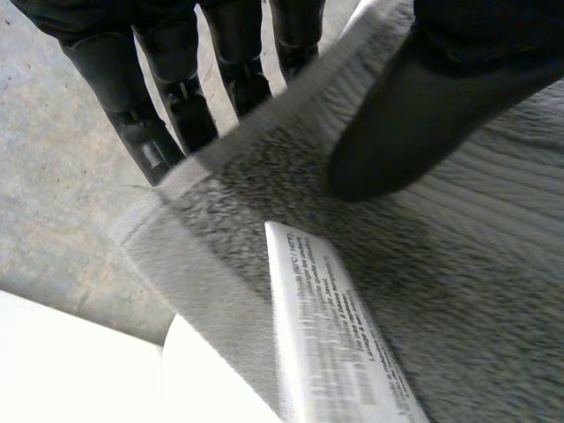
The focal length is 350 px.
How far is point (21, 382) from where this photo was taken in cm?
37.0

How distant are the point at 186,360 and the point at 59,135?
0.348 m

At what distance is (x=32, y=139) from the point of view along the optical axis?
1.514 feet

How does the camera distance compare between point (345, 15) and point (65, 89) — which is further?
point (345, 15)

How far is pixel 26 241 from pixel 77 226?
6.7 cm

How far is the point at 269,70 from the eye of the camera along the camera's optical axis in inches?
21.10

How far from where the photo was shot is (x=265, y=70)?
53.4cm

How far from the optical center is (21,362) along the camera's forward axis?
1.287 feet

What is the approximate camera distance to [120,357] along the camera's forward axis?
0.483m

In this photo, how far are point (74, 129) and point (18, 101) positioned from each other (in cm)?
7.1

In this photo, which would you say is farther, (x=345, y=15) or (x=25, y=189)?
(x=345, y=15)

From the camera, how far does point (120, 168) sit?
501mm

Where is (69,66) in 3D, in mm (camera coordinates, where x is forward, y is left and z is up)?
(457, 285, 197)

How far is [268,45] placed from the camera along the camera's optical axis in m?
0.526

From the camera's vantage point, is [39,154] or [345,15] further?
[345,15]

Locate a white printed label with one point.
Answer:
(326, 345)

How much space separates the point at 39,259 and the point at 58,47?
0.959ft

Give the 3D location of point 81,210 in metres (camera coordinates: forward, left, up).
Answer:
(0.496, 0.291, 0.006)
